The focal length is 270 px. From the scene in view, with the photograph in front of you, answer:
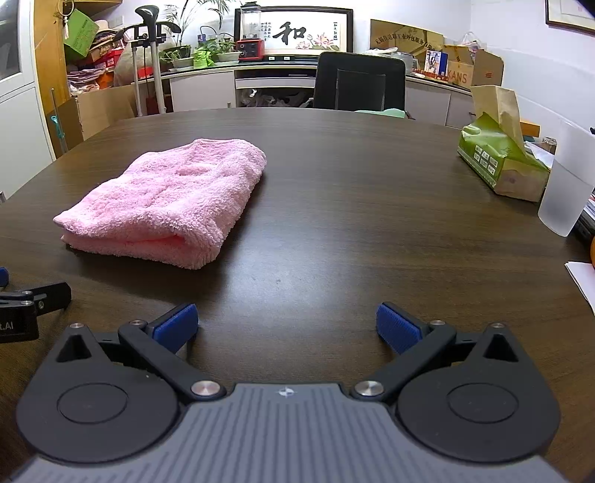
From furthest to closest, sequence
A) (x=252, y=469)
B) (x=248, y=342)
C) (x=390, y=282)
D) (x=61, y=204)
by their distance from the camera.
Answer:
(x=61, y=204), (x=390, y=282), (x=248, y=342), (x=252, y=469)

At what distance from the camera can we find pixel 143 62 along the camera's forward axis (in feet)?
4.513

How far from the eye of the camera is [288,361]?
131 millimetres

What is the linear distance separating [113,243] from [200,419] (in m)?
0.176

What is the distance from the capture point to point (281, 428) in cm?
4.6

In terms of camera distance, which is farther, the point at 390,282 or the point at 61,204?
the point at 61,204

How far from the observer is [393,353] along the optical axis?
133 mm

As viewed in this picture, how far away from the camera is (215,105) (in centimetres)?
144.1

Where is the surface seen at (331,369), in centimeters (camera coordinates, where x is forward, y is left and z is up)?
(12.7, -2.1, -6.4)

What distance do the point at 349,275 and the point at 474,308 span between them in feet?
0.300

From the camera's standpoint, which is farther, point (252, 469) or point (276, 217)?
point (276, 217)

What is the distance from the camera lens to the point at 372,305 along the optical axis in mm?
159

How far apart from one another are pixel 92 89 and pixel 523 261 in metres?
2.364

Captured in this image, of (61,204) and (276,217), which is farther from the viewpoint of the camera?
(61,204)

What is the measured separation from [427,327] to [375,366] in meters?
0.051

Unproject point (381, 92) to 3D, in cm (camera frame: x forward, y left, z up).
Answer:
(115.0, -44.7, 72.6)

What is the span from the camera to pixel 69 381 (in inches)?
1.79

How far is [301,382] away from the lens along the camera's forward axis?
0.122m

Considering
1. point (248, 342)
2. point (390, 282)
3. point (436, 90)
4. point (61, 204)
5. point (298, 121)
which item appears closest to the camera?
point (248, 342)

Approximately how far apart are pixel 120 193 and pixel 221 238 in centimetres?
13.3

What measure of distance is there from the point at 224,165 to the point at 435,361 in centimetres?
22.2

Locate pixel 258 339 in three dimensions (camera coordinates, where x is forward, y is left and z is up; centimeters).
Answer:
(14.2, 1.6, -5.2)

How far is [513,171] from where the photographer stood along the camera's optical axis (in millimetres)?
259
